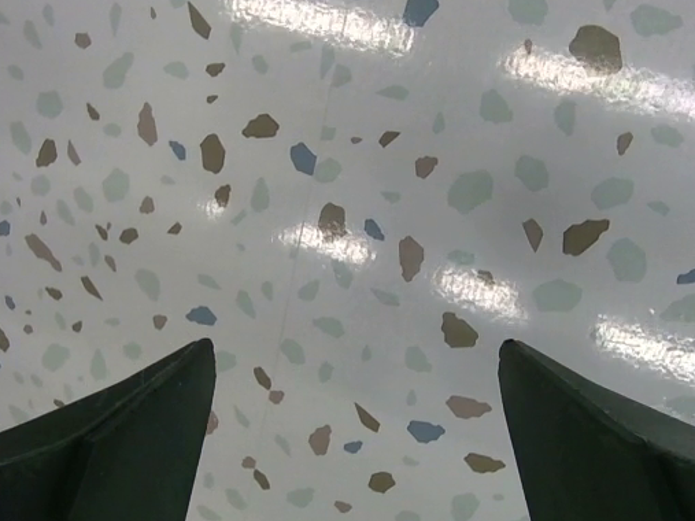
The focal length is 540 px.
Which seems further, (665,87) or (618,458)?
(665,87)

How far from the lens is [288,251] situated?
0.27 m

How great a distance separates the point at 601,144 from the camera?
0.21 meters

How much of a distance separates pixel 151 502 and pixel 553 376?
0.283 feet

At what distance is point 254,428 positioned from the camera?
0.997ft

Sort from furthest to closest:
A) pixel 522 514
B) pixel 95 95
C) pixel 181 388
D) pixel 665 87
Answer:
pixel 95 95
pixel 522 514
pixel 665 87
pixel 181 388

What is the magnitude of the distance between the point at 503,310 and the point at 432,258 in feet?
0.13

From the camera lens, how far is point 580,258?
0.728 ft

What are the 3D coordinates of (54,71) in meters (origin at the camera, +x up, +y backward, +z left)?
(0.101, -0.296, 0.157)

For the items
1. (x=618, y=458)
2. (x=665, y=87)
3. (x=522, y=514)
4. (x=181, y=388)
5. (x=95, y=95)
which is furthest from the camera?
(x=95, y=95)

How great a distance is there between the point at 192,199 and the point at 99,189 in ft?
0.20

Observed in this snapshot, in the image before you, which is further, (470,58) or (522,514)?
(522,514)

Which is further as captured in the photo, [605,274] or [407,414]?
[407,414]

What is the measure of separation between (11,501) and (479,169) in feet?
0.66

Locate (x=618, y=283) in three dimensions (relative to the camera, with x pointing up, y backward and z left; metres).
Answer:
(-0.009, -0.218, -0.112)

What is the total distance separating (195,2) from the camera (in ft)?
0.84

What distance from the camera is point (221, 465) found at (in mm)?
319

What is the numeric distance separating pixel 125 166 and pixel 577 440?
0.27 meters

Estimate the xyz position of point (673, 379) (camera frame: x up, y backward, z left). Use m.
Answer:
(-0.050, -0.219, -0.137)

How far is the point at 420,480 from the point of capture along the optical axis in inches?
10.75

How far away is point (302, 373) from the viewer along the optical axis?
0.28 m

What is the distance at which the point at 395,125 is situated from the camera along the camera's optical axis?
237 mm

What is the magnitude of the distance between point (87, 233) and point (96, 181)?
0.107ft
